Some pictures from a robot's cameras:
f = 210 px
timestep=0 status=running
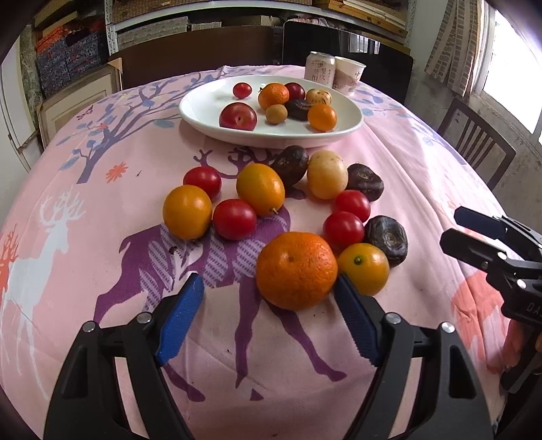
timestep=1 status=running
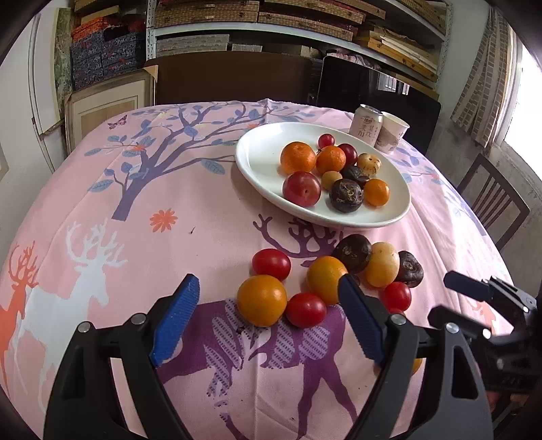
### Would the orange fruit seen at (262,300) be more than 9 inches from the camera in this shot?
no

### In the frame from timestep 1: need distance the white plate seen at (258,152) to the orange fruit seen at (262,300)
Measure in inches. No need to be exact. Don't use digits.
nine inches

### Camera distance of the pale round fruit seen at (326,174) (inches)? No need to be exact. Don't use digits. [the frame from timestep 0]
six inches

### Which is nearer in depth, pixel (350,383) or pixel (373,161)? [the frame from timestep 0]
pixel (350,383)

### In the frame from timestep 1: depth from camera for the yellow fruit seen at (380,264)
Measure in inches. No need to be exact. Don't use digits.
six inches

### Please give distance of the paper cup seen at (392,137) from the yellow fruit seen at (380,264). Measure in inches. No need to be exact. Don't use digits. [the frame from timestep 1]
fourteen inches

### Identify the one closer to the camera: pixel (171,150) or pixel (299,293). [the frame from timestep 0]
pixel (299,293)

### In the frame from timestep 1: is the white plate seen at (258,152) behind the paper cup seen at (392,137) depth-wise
no

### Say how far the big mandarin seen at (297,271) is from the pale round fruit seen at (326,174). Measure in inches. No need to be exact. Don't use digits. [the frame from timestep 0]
four inches

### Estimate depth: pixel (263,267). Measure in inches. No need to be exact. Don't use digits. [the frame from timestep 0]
four inches

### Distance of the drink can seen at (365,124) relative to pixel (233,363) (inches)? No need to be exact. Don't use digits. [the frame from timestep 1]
seventeen inches

